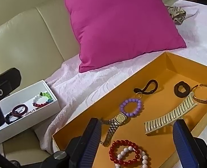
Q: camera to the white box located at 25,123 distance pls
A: 418 mm
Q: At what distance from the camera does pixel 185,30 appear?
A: 640 mm
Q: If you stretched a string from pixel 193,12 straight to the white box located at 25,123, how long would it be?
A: 752 mm
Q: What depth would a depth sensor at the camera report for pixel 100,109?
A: 387 mm
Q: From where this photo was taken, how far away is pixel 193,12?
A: 630 mm
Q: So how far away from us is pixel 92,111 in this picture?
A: 376 mm
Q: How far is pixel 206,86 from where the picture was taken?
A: 378 mm
